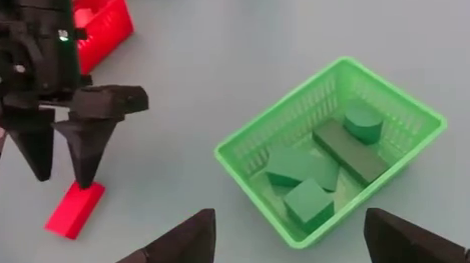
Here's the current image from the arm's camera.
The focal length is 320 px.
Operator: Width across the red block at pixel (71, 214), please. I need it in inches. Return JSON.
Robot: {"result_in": 1.3}
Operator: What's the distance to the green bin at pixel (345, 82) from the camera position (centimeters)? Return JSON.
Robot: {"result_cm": 29.6}
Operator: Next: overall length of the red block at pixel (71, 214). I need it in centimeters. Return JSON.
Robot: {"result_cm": 5.0}
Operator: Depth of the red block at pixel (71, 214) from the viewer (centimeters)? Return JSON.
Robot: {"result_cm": 31.7}
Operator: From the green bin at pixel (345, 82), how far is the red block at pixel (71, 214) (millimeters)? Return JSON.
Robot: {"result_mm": 293}
